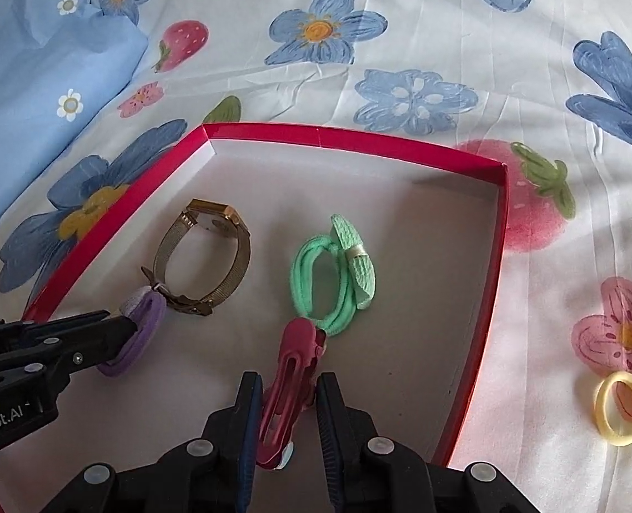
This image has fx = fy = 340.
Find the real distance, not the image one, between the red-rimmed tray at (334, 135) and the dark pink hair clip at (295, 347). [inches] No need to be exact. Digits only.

5

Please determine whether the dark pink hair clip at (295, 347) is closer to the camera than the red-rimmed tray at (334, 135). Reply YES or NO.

YES

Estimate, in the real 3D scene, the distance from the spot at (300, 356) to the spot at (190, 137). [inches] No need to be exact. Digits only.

7

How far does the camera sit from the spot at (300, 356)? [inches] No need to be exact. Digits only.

5

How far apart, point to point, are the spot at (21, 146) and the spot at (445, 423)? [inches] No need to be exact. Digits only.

23

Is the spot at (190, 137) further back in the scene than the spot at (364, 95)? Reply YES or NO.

NO

